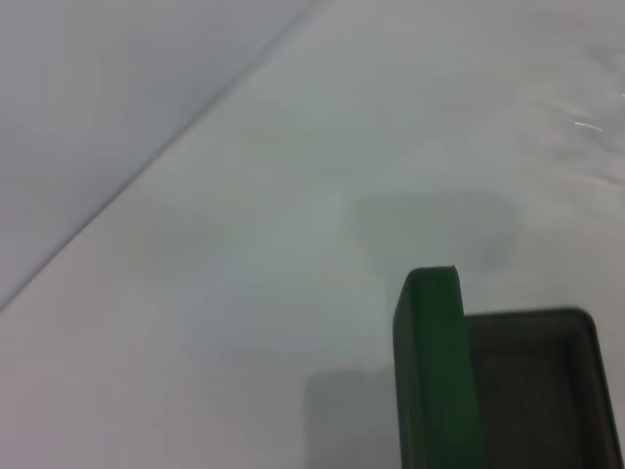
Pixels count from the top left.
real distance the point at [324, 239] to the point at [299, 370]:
8 cm
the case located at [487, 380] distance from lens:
31 cm
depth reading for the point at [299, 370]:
32 cm
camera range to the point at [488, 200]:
37 cm
